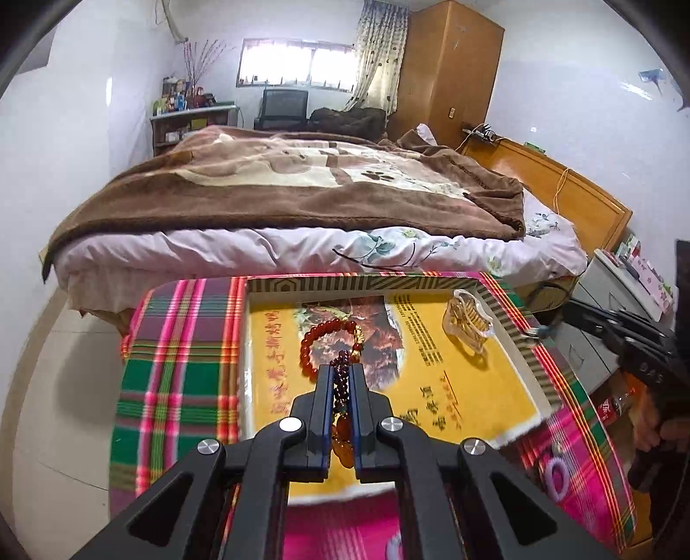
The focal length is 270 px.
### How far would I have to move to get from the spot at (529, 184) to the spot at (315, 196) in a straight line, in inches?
Roughly 57.4 in

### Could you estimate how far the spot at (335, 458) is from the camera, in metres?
Roughly 0.176 m

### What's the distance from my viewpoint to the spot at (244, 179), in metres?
Roughly 0.722 m

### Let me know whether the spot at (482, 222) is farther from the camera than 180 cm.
No

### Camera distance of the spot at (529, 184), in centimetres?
Roughly 133.6 cm

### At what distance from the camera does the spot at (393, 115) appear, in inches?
Roughly 88.0 in

